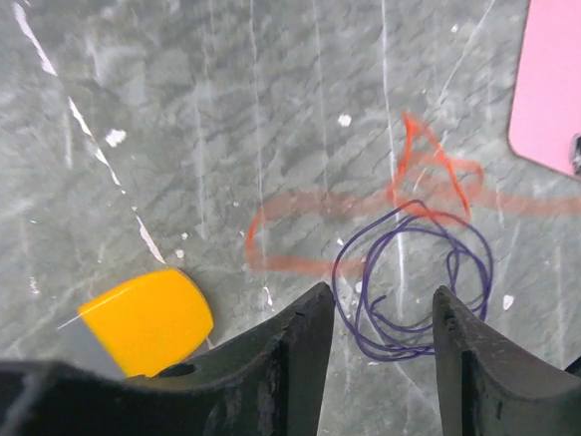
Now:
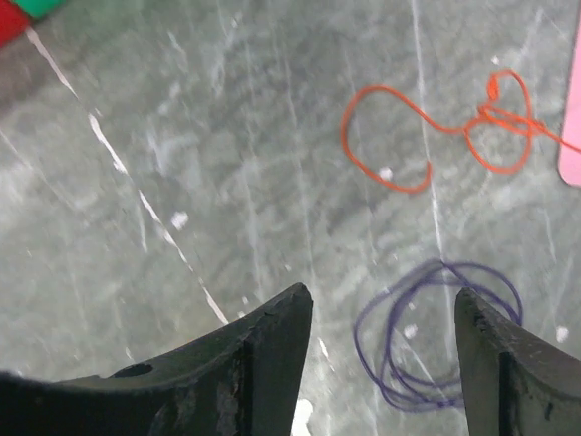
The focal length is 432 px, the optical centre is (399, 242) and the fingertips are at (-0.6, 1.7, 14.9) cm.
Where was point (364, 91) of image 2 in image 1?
[328, 34]
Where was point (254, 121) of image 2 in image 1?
[211, 44]
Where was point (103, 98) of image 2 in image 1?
out of view
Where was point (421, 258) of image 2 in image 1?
[375, 211]
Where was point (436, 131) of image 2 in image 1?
[397, 86]
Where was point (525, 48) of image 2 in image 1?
[482, 22]
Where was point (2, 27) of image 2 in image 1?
out of view
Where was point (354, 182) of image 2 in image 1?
[312, 123]
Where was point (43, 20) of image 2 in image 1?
out of view
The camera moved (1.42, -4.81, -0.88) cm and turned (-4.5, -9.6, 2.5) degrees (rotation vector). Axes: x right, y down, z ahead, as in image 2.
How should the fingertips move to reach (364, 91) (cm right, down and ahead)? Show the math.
Same point in image 1: (328, 34)
Lens distortion: small
Without the rotation = (328, 34) rotated by (4.5, 9.6, -2.5) degrees = (390, -4)
Shift in y = -4 − 91 = -95 px
Pixels from centre = -4 − 242 = -246 px
Depth = (focal length × move down − pixels from centre × move ahead) ÷ shift = (432 × (-4.81) − (-246) × (-0.88)) ÷ (-95) = (-2077.92 − 216.48) ÷ (-95) = -2294.4 ÷ (-95) = 24.2 cm
Right of the camera = (x − centre x) × depth ÷ focal length = (364 − 399) × 24.2 ÷ 432 = -2.0 cm
Down from the camera = (y − centre y) × depth ÷ focal length = (91 − 242) × 24.2 ÷ 432 = -8.5 cm
Offset = (right, down, depth) − fingertips = (-2.0, -8.5, 24.2) − (-0.6, 1.7, 14.9) = (-1.4, -10.2, 9.3) cm
Is that point where the fingertips would close? no
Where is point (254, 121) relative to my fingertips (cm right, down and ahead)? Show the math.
Same point in image 1: (211, 44)
Lens distortion: small
Without the rotation = (211, 44) rotated by (4.5, 9.6, -2.5) degrees = (278, 21)
Shift in y = 21 − 121 = -100 px
Pixels from centre = 21 − 242 = -221 px
Depth = (focal length × move down − pixels from centre × move ahead) ÷ shift = (432 × (-4.81) − (-221) × (-0.88)) ÷ (-100) = (-2077.92 − 194.48) ÷ (-100) = -2272.4 ÷ (-100) = 22.7 cm
Right of the camera = (x − centre x) × depth ÷ focal length = (254 − 399) × 22.7 ÷ 432 = -7.6 cm
Down from the camera = (y − centre y) × depth ÷ focal length = (121 − 242) × 22.7 ÷ 432 = -6.4 cm
Offset = (right, down, depth) − fingertips = (-7.6, -6.4, 22.7) − (-0.6, 1.7, 14.9) = (-7.0, -8.1, 7.8) cm
Is that point where the fingertips would close? no
